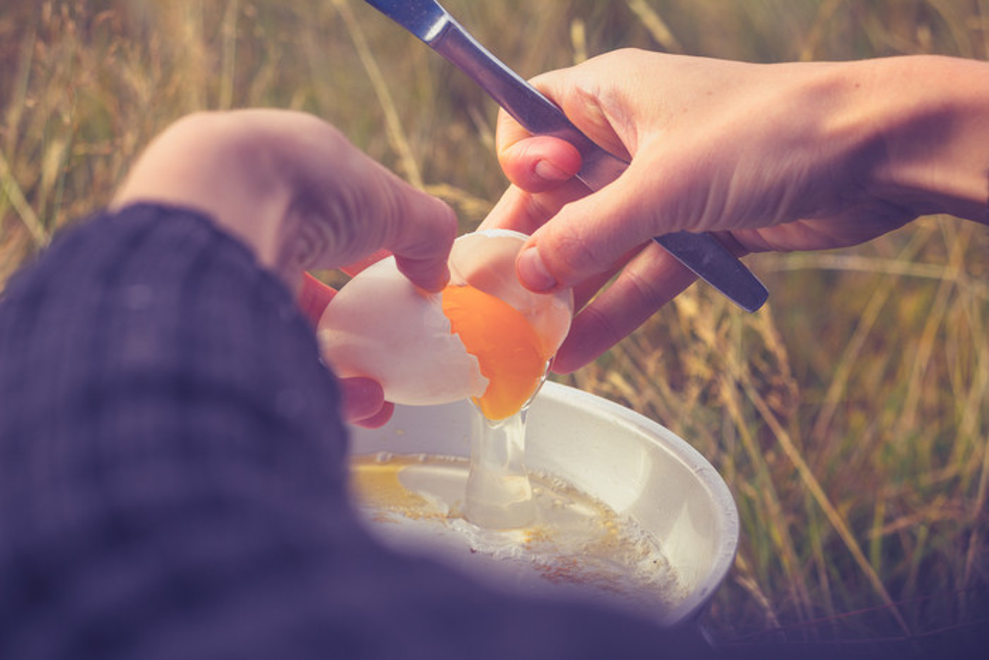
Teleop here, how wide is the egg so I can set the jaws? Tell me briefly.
Just about 4.2 centimetres.
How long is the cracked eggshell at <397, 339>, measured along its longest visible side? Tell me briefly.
4.5 centimetres or so.
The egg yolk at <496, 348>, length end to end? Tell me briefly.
That's around 3.5 centimetres.
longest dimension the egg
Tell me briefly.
Best guess, 6.6 centimetres.
